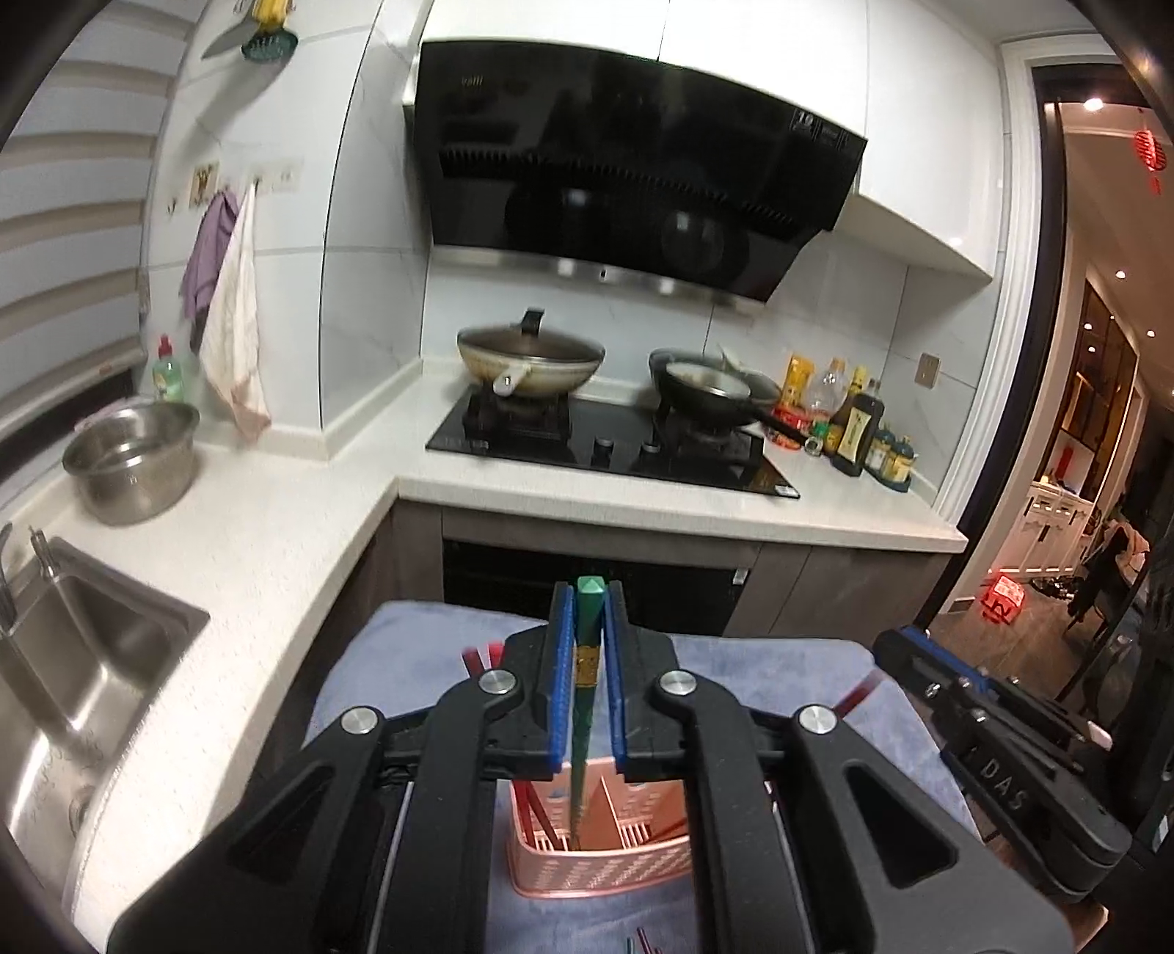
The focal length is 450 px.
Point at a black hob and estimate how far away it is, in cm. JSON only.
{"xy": [569, 432], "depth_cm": 97.2}
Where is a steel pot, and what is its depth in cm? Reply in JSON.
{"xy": [519, 359], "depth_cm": 83.8}
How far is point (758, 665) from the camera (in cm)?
51.6
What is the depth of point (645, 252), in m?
1.012
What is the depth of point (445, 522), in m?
0.761
